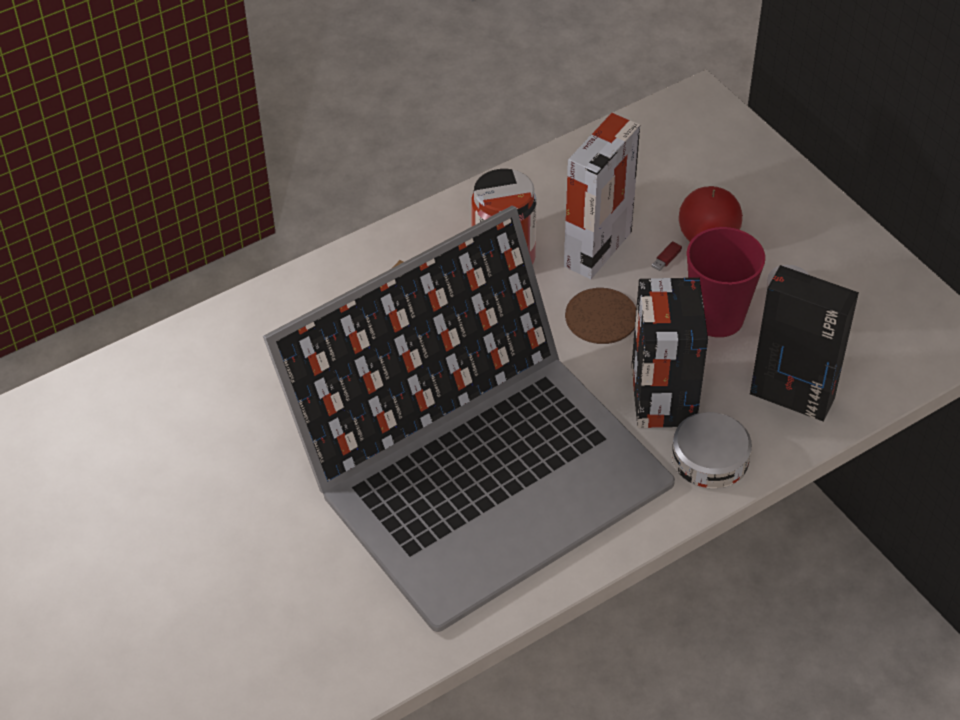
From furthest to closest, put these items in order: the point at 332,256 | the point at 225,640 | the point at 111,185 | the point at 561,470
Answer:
the point at 111,185 > the point at 332,256 > the point at 561,470 > the point at 225,640

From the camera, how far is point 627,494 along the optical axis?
193.7 centimetres

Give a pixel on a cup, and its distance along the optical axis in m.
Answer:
(725, 265), 2.096 m

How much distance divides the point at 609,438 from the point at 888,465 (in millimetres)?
785

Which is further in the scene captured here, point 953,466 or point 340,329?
point 953,466

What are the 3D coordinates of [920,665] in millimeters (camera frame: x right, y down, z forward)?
(642, 445, 2625)

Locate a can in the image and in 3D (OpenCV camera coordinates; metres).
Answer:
[711,450], at (0.250, 0.098, 1.945)

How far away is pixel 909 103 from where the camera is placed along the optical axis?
2215 millimetres

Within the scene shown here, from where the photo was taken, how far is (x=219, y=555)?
190.5 cm

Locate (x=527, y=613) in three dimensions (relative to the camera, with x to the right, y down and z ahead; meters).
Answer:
(0.049, 0.261, 1.856)

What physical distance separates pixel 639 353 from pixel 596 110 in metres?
1.512

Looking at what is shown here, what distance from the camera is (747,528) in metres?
2.784

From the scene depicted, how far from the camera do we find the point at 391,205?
10.645ft

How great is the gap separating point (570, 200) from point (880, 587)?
96.3 centimetres

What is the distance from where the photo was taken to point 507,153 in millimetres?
3329

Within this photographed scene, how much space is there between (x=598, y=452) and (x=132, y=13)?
1.152 metres

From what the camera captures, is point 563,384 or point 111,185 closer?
point 563,384

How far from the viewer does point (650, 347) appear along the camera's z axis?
190.4 cm

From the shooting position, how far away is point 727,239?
207.0 cm
